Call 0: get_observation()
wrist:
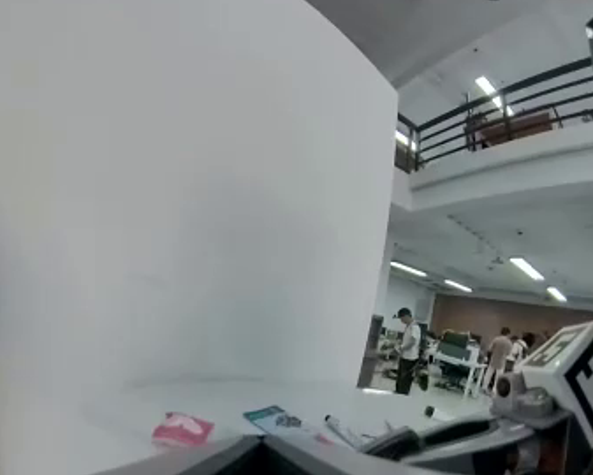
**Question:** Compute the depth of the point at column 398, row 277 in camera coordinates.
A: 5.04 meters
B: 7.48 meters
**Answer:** A

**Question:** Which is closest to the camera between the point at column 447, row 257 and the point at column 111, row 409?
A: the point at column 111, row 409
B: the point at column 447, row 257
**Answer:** A

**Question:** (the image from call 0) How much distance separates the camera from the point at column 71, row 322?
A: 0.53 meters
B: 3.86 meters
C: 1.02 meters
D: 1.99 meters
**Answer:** A

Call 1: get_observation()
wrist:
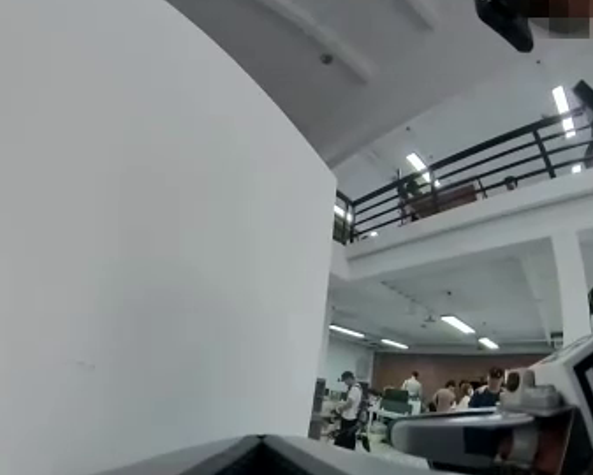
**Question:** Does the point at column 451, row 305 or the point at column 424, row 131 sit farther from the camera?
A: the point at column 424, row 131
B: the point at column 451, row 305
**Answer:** A

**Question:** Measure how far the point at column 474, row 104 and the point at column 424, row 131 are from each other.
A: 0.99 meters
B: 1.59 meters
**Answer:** A

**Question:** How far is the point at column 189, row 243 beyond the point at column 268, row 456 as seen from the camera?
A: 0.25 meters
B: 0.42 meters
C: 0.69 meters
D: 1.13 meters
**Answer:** C

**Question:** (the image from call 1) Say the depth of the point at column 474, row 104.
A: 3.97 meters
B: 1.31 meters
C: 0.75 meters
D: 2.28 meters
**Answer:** A

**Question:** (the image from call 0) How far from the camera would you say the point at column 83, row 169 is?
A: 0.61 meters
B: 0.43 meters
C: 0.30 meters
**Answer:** A

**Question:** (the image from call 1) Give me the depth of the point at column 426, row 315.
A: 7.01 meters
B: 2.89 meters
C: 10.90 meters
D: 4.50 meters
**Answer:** D

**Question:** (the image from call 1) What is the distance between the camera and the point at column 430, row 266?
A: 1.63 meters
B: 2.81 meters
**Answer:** B

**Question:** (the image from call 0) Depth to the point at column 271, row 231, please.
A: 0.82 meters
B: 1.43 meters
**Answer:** A

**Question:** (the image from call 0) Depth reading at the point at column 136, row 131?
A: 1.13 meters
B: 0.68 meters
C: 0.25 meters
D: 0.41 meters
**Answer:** B

